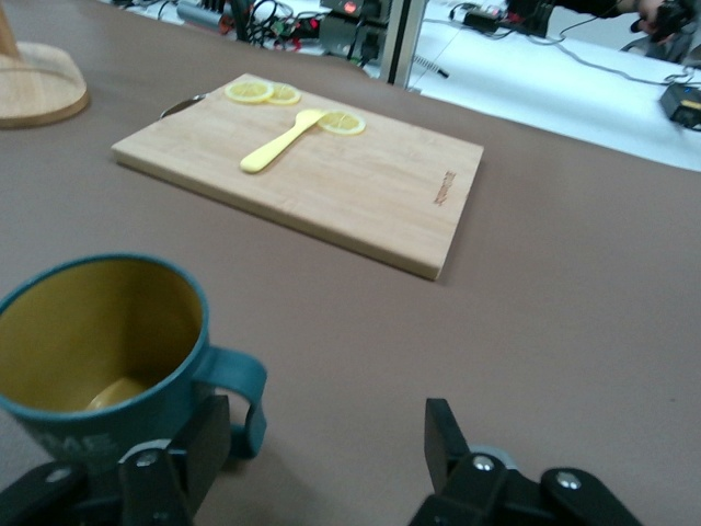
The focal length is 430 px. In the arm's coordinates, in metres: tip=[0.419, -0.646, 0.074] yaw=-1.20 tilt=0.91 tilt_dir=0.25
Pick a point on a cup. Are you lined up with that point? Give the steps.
Cup: pixel (111, 362)
Spot straight below the gripper: (311, 501)
Gap right in the image ≈ -0.117 m
Gap up in the image ≈ 0.060 m
Image right, in the arm's axes = (cos(yaw), sin(yaw)) = (cos(-1.20), sin(-1.20)) = (0.362, -0.932)
Image up, in the arm's axes = (-sin(yaw), cos(yaw)) = (0.932, 0.362)
Move = gap right × image right + gap up × image up = -0.117 × (0.362, -0.932) + 0.060 × (0.932, 0.362) = (0.014, 0.131) m
Goal = tip + move = (0.419, -0.646) + (0.014, 0.131) = (0.433, -0.515) m
Distance to move = √(0.014² + 0.131²) = 0.132 m
Lined up (within 0.02 m)? 0.132 ≥ 0.02, so no
